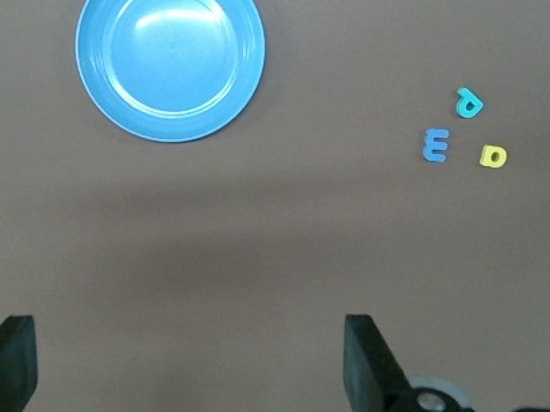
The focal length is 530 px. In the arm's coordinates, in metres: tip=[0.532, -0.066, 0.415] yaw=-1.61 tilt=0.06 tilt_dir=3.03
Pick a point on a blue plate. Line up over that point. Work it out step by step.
Blue plate: pixel (170, 38)
Going straight down, the gripper lands at: (216, 130)
Error right in the image ≈ -0.047 m
Error up in the image ≈ 0.098 m
Image right, in the arm's axes = (cos(yaw), sin(yaw)) = (cos(-1.61), sin(-1.61)) = (-0.039, -0.999)
Image up, in the arm's axes = (-sin(yaw), cos(yaw)) = (0.999, -0.039)
Move = error right · image right + error up · image up = -0.047 · (-0.039, -0.999) + 0.098 · (0.999, -0.039) = (0.100, 0.043) m
Goal = tip + move = (0.532, -0.066) + (0.100, 0.043) = (0.632, -0.023) m
Length of the move = √(0.100² + 0.043²) = 0.109 m
Already lined up (within 0.02 m)? 0.109 ≥ 0.02, so no
